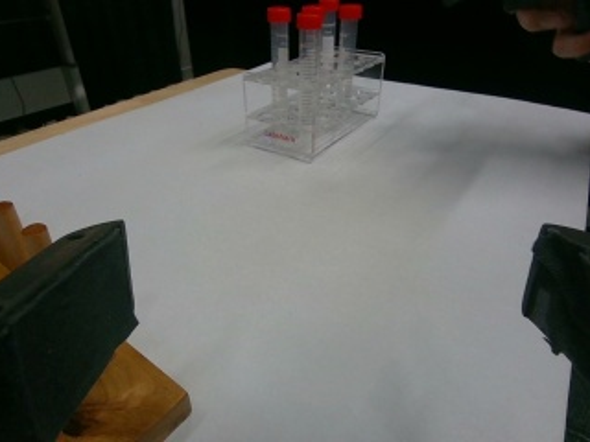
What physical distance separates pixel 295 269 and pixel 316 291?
2.3 cm

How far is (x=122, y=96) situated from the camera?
7.763 ft

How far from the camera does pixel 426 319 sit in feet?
0.731

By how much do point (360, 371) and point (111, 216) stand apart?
22.2 centimetres

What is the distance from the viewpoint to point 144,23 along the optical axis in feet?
7.650

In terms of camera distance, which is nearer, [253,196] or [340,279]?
[340,279]

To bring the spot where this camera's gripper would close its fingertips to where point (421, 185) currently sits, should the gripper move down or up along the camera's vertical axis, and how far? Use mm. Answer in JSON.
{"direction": "up", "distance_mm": 39}

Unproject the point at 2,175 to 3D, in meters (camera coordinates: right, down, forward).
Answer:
(-0.269, -0.042, 0.362)

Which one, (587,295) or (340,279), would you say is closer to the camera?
(587,295)

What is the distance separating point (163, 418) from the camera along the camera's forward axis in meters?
0.161

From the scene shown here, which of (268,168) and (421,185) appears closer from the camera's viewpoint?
(421,185)

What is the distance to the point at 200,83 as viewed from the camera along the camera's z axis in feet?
2.237

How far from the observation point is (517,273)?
25.2 cm

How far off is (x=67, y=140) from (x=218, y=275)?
29.2 centimetres

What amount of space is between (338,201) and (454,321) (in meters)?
0.140

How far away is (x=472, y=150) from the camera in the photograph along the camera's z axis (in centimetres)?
41.1

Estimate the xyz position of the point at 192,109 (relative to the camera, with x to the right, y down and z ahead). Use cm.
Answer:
(-13.3, -14.5, 51.8)

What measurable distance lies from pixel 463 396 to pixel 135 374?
14.9 cm

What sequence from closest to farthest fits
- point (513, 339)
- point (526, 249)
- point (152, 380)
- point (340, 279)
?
point (152, 380)
point (513, 339)
point (340, 279)
point (526, 249)

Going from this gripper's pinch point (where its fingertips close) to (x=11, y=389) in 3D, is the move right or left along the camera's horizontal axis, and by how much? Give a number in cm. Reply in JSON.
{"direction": "left", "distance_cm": 4.6}

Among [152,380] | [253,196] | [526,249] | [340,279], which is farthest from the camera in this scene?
[253,196]

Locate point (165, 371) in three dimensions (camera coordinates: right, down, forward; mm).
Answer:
(-64, 74, 195)

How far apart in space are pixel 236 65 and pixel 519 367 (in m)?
1.538

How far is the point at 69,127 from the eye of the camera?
52.0 centimetres

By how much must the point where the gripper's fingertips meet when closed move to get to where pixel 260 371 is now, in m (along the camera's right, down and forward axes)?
(-0.025, 0.066, 0.082)

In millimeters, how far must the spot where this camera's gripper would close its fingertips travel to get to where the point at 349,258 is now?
157

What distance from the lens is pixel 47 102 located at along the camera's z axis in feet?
5.391
